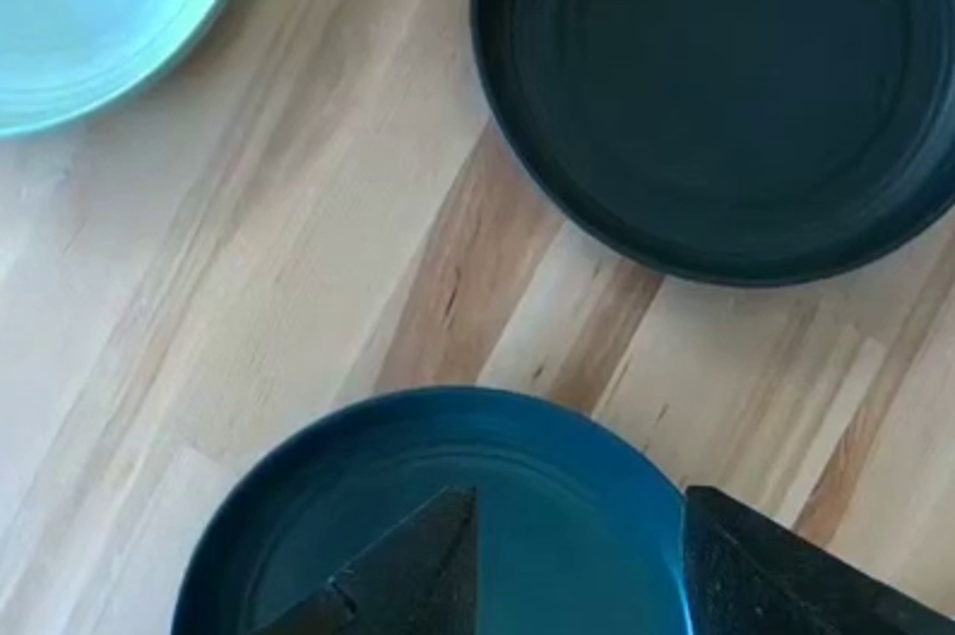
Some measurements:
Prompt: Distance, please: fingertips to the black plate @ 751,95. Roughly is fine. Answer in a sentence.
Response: The black plate @ 751,95 sits 24 centimetres from the gripper's fingertips.

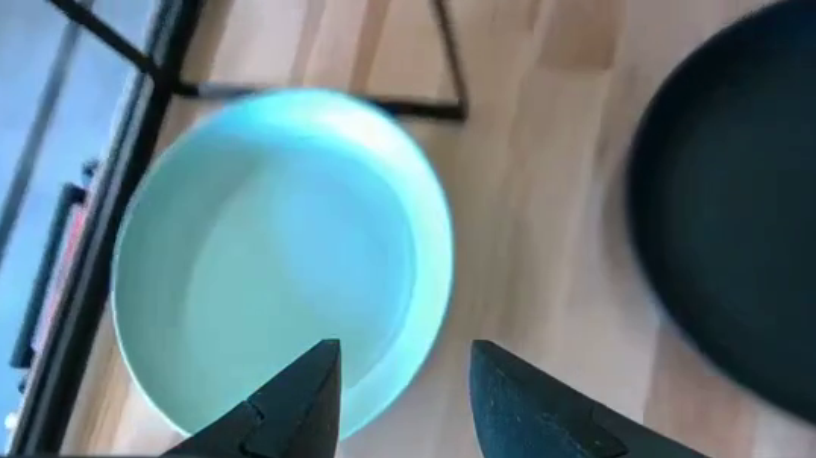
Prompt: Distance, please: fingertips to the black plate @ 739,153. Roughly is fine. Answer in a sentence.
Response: The black plate @ 739,153 sits 22 centimetres from the gripper's fingertips.

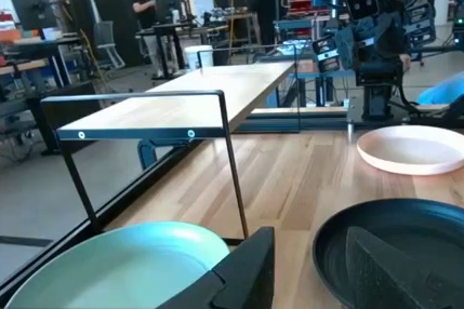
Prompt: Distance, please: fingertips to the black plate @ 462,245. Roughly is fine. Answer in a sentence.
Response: The black plate @ 462,245 sits 31 centimetres from the gripper's fingertips.

